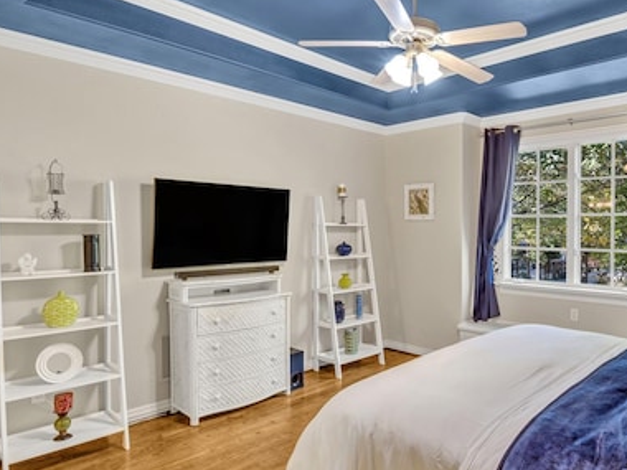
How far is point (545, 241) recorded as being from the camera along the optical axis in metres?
4.39

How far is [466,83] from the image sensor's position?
12.2 feet

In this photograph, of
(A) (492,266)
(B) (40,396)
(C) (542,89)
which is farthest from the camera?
(A) (492,266)

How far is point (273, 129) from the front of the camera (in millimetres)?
4313

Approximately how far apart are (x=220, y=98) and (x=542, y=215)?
3.08 metres

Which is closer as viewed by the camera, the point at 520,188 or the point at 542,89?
the point at 542,89

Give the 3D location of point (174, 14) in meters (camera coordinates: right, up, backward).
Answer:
(-0.80, 1.32, -3.04)

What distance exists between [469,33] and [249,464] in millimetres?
2593

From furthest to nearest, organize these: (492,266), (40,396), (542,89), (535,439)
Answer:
(492,266) → (542,89) → (40,396) → (535,439)

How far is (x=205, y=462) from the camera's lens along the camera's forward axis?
2.94m

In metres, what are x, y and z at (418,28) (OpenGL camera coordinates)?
(0.50, 0.96, -2.21)

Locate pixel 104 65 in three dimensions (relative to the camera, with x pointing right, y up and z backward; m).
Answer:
(-1.33, 1.12, -3.42)

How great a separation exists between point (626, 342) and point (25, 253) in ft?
11.5

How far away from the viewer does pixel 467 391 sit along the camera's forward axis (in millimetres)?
1812

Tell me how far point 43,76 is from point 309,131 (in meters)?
2.08

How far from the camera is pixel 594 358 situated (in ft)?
7.16

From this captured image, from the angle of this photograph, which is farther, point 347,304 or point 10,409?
point 347,304

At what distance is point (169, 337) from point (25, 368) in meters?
0.86

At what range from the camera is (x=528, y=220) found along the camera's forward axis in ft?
14.8

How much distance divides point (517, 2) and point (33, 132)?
9.78 ft

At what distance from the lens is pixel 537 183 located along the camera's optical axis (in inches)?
175

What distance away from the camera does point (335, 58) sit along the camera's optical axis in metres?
3.70
